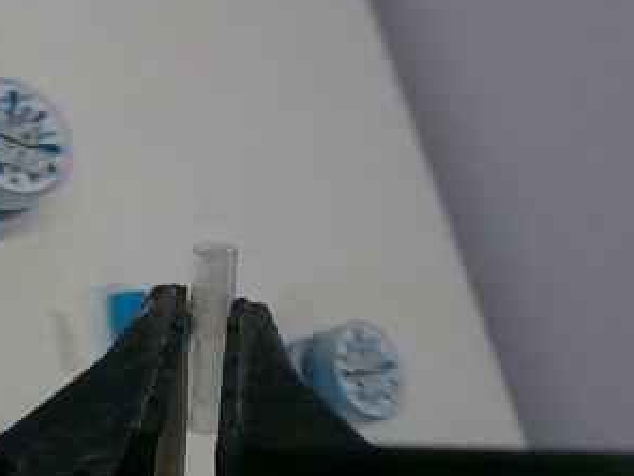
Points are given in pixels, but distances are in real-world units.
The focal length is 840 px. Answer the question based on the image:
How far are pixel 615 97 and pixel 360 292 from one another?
10.59 inches

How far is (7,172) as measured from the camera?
39.8 cm

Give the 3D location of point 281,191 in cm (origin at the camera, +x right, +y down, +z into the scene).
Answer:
(-2.9, -3.6, 66.0)

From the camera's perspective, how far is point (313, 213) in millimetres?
679

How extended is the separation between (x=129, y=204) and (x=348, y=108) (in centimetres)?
29.1

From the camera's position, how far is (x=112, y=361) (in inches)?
4.26

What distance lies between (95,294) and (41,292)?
0.035m

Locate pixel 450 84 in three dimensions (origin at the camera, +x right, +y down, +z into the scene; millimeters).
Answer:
(126, -146, 812)

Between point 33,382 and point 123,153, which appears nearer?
point 33,382

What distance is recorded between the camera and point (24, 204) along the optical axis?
0.408 m

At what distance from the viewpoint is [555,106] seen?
2.462 ft

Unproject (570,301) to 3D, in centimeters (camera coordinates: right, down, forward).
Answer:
(22.0, 5.5, 75.6)

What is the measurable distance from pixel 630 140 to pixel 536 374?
222 millimetres

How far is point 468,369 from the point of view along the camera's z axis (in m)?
0.756

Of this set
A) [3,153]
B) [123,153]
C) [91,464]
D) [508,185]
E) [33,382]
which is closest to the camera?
[91,464]

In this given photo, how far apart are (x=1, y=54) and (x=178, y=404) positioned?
0.462 metres

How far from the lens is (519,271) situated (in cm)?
78.3

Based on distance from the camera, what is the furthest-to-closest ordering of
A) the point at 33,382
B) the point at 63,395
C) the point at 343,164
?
the point at 343,164, the point at 33,382, the point at 63,395

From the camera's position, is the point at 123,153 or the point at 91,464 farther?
the point at 123,153

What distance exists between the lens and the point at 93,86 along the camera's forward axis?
1.816 feet

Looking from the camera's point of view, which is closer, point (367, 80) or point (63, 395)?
point (63, 395)

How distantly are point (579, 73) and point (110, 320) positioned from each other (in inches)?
18.17

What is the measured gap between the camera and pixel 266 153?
2.176 ft
